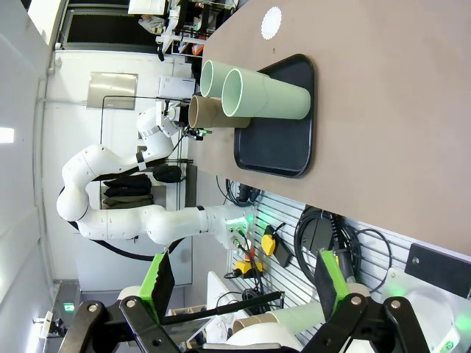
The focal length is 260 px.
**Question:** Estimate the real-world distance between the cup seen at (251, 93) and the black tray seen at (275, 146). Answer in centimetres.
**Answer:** 20.9 cm

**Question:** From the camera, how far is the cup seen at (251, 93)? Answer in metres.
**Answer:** 0.424 m

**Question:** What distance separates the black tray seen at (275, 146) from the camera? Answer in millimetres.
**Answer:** 612 mm

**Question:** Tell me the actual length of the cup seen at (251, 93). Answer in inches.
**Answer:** 6.8 in

